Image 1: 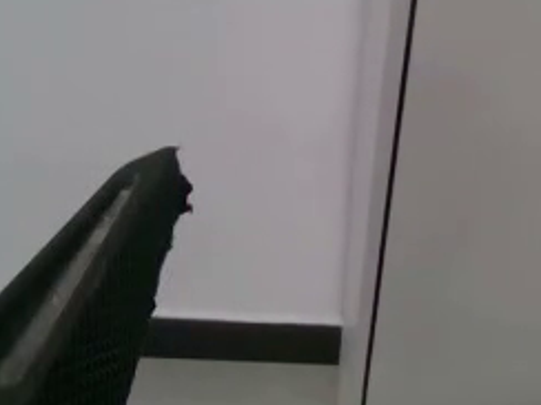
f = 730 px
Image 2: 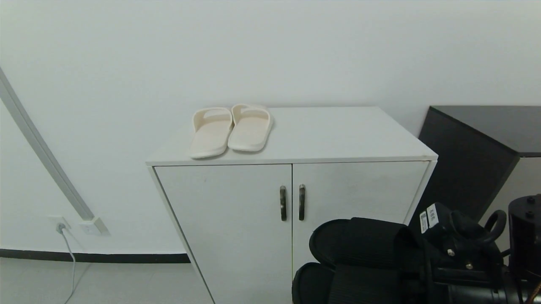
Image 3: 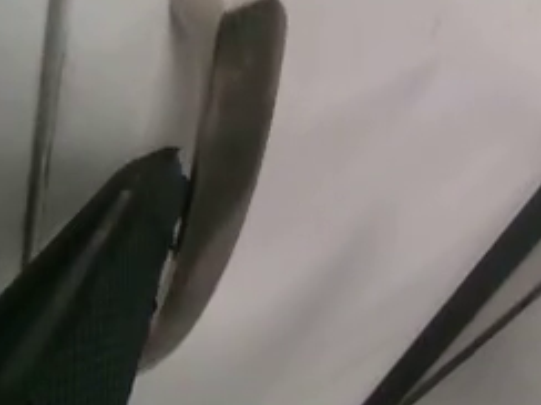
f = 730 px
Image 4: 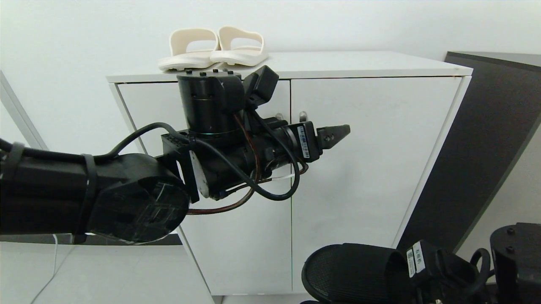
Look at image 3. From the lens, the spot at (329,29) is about 169 mm away.
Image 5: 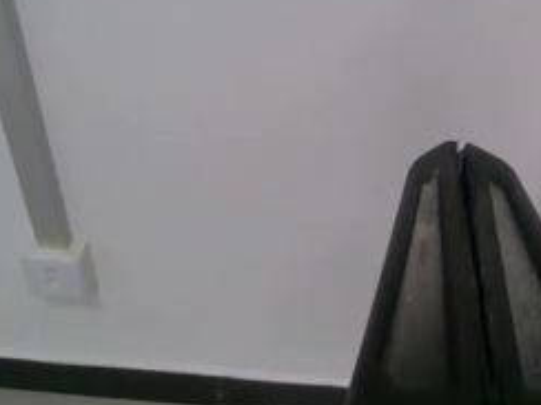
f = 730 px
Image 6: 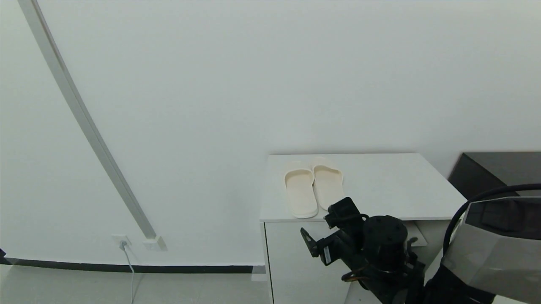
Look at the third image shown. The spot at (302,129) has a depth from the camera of 194 mm.
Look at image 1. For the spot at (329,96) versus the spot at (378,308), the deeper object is the spot at (329,96).
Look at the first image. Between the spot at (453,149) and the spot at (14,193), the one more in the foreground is the spot at (453,149).
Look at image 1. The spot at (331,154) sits 776 mm from the camera.
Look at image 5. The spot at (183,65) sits 788 mm from the camera.
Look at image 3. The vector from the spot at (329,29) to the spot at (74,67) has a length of 63 mm.
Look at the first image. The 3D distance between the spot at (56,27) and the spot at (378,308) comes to 420 mm.
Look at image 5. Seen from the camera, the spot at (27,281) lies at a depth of 1020 mm.
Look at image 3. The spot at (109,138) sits 148 mm from the camera.
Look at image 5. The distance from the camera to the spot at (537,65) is 725 mm.
